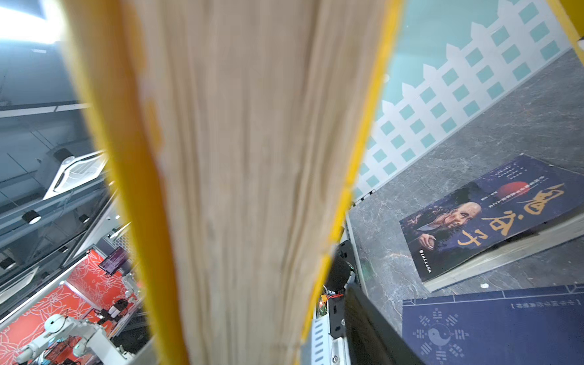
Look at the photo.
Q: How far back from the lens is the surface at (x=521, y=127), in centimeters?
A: ~42.7 cm
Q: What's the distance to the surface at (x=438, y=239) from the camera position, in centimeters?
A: ~36.6 cm
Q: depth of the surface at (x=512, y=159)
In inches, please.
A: ~14.8 in
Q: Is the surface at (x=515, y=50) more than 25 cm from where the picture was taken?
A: yes
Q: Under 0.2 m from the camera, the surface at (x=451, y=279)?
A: no
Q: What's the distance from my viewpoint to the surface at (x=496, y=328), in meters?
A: ~0.252 m
